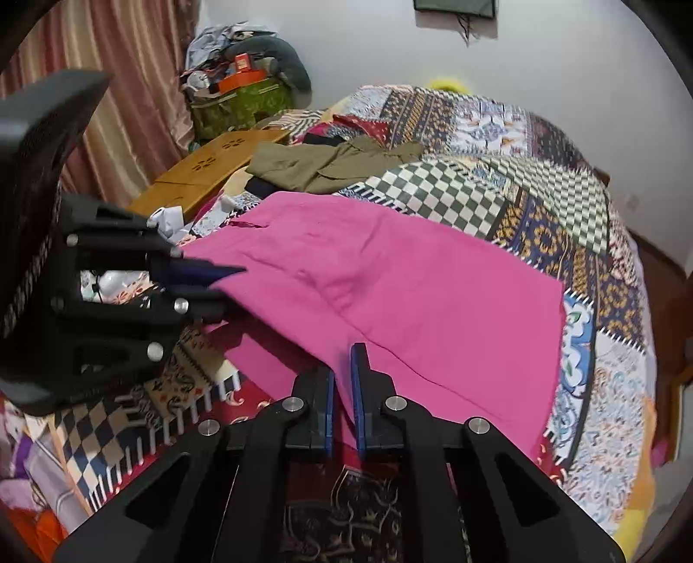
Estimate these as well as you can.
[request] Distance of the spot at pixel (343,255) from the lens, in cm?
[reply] Around 20.1 cm.
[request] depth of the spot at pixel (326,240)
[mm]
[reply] Estimated at 219 mm.
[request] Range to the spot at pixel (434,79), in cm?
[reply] Around 103.0 cm.
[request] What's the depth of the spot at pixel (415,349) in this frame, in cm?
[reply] 15.4 cm.
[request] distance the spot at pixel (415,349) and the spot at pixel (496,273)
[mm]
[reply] Roughly 128 mm in a straight line.
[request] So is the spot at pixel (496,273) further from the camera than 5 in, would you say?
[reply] yes
